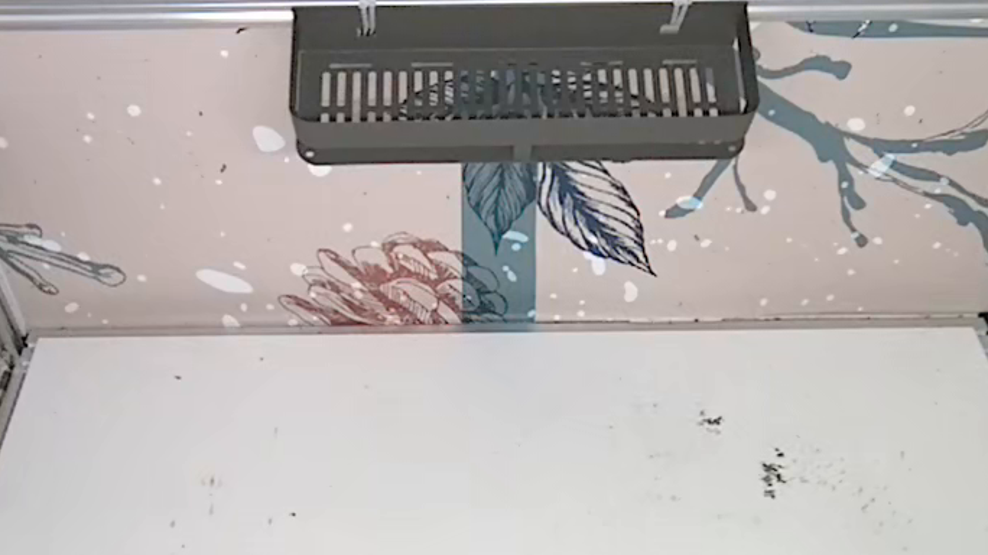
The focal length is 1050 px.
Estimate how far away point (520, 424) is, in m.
1.170
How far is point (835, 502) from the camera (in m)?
1.087
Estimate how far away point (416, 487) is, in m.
1.107
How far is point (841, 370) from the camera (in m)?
1.214
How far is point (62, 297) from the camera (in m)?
1.265
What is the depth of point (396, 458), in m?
1.136
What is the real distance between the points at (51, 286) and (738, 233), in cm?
81.4
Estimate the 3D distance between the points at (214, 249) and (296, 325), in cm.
14.5
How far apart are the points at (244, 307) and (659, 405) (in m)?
0.512
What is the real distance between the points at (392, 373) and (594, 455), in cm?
26.4
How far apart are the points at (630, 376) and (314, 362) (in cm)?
37.1
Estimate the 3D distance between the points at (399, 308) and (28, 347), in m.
0.456
